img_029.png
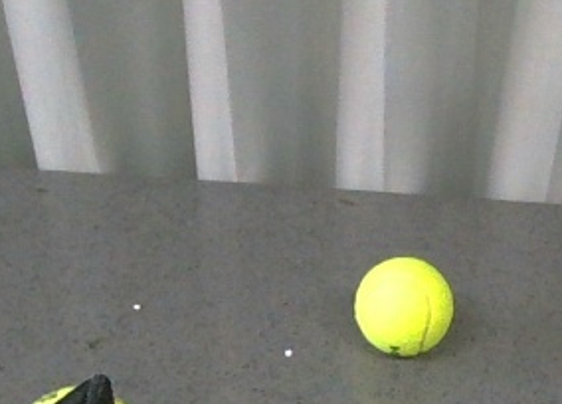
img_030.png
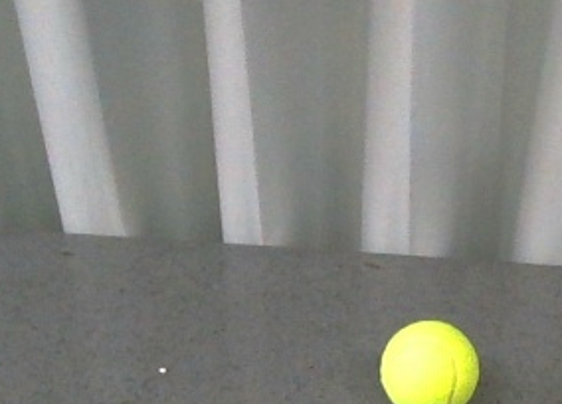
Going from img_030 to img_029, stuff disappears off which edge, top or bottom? Top
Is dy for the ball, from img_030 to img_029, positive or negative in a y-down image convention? Negative
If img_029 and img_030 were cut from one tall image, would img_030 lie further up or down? Up
